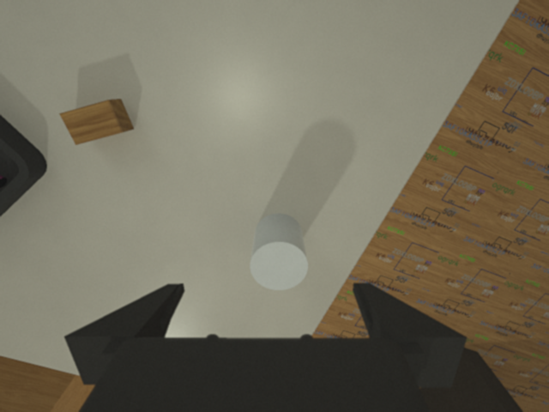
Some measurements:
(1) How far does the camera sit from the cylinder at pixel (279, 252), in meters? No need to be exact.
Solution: 0.20
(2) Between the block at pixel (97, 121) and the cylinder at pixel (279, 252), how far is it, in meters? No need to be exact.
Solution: 0.16
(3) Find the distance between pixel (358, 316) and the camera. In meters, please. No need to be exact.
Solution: 1.41
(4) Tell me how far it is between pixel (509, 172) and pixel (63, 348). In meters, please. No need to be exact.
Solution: 1.45
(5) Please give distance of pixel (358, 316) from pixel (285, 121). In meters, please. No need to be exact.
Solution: 1.41
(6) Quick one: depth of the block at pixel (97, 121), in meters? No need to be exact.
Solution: 0.20
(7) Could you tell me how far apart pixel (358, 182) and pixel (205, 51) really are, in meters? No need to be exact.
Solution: 0.15
